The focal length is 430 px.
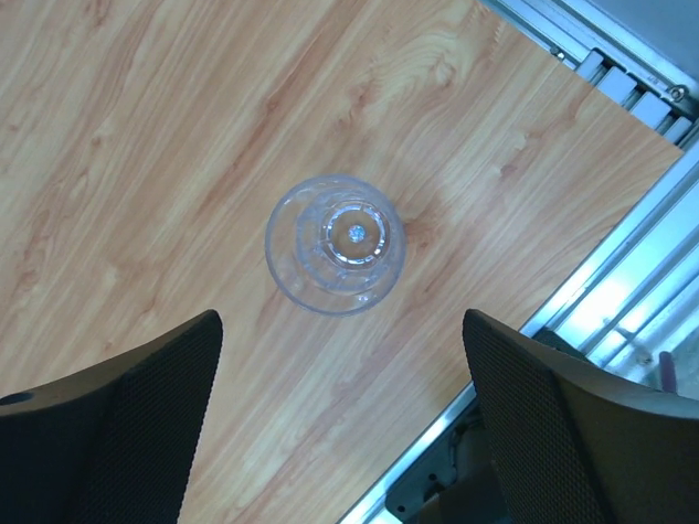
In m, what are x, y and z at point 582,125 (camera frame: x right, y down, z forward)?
(0.163, -0.096, 0.297)

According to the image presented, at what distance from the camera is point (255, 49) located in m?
0.326

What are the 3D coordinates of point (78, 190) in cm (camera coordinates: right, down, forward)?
(-23.7, -6.3, 36.8)

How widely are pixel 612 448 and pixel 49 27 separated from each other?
0.466 meters

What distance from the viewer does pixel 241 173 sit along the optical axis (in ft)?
1.125

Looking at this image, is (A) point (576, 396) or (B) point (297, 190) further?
(B) point (297, 190)

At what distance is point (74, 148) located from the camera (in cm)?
36.3

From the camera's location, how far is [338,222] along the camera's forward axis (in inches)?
13.22

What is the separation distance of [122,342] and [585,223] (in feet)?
1.305

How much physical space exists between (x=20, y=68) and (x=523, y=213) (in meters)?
0.434

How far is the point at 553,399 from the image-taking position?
0.273 feet

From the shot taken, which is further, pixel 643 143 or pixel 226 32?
pixel 226 32

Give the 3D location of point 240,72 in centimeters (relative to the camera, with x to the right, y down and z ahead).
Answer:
(-8.5, -14.9, 33.1)

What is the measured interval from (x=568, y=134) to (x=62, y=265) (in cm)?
43.4

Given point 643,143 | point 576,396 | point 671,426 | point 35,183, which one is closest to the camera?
point 671,426

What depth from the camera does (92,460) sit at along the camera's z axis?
0.072 m

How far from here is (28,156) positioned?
0.372 meters

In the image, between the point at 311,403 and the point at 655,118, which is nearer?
the point at 655,118

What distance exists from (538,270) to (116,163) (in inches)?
13.90

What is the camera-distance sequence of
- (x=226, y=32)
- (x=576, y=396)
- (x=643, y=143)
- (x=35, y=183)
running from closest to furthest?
(x=576, y=396)
(x=643, y=143)
(x=226, y=32)
(x=35, y=183)

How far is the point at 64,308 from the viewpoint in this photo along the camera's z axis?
0.389 metres

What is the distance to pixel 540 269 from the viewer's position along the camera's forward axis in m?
0.317

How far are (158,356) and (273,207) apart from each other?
0.255 metres
